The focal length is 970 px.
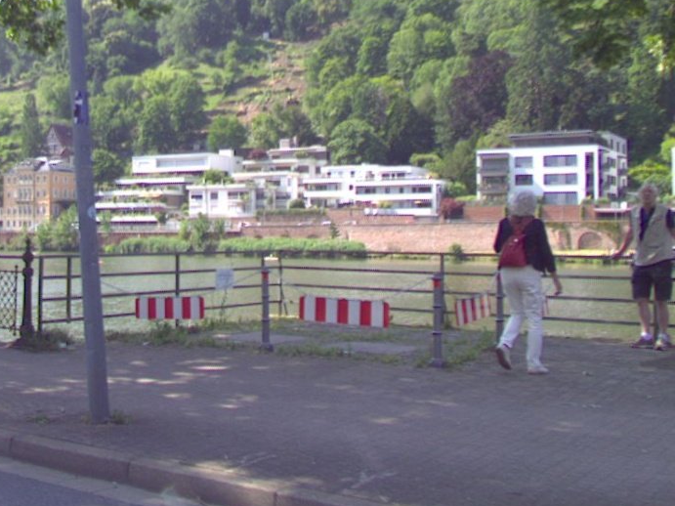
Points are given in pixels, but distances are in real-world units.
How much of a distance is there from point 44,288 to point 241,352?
2.52 metres

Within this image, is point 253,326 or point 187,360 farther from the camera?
point 253,326

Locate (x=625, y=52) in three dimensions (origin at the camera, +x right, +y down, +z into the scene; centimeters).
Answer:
(304, -216, 1168)

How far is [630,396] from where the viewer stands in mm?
9257

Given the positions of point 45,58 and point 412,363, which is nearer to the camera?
point 412,363

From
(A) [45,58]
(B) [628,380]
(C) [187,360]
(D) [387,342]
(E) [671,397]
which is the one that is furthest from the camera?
(A) [45,58]

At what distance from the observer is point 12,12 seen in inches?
583

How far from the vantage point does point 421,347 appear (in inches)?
470

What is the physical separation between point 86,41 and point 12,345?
18.2ft

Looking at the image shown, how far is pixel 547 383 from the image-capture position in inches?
374

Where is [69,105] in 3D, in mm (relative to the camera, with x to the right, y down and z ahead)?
(-1907, -1023, 6771)

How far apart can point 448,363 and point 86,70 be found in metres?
4.78

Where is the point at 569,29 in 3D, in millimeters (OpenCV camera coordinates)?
(2449, -2405, 11553)

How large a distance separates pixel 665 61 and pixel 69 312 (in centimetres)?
744

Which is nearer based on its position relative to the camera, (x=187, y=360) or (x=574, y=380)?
(x=574, y=380)

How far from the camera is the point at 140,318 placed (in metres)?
11.5

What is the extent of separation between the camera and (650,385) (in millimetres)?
9754

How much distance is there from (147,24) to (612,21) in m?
6.35

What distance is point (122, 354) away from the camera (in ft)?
36.1

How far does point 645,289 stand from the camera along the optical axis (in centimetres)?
1257

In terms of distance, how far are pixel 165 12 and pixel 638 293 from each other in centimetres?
727

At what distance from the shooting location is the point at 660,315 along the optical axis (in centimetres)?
1250

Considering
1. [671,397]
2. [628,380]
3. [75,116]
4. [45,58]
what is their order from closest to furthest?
[75,116] < [671,397] < [628,380] < [45,58]
